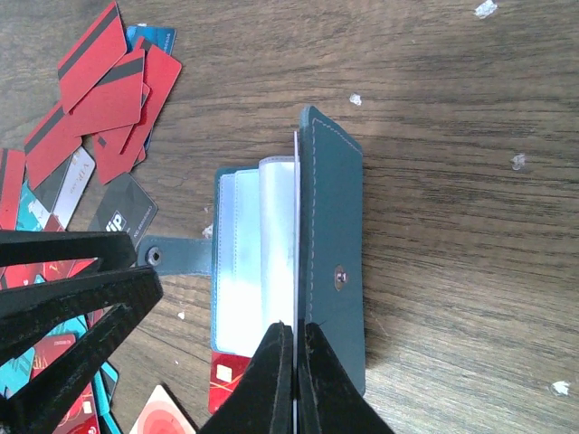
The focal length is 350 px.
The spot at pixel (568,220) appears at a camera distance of 130mm.
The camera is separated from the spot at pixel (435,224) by 152mm.
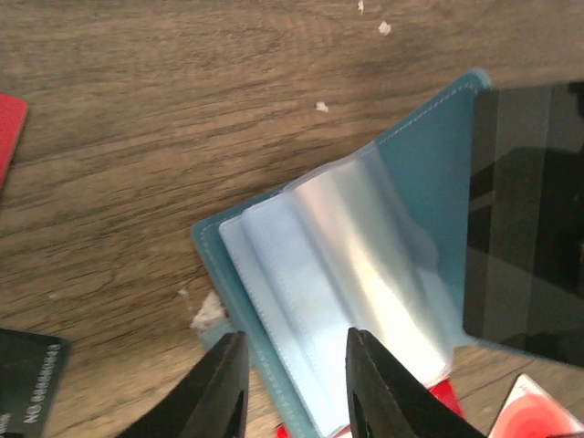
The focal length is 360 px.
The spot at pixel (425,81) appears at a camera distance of 196mm.
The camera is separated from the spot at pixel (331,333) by 142mm.
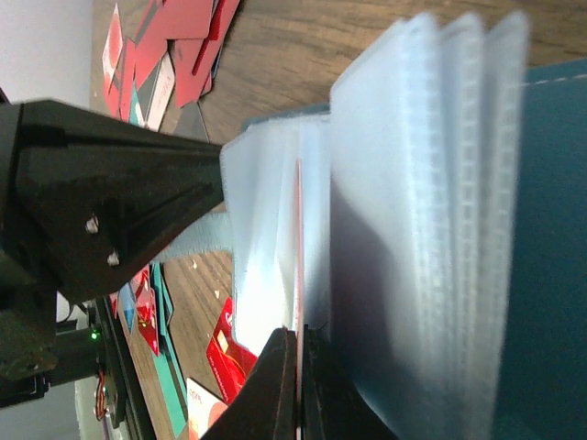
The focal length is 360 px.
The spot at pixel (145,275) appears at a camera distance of 295mm.
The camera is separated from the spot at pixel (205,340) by 212mm.
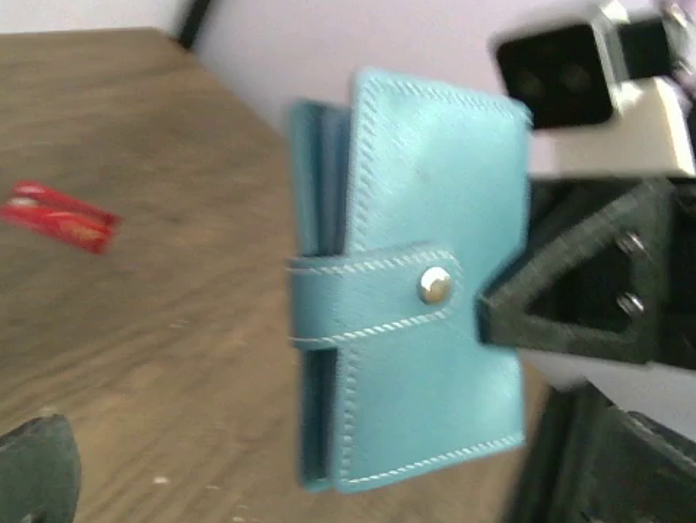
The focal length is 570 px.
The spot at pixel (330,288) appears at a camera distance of 135mm.
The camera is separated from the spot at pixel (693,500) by 73mm.
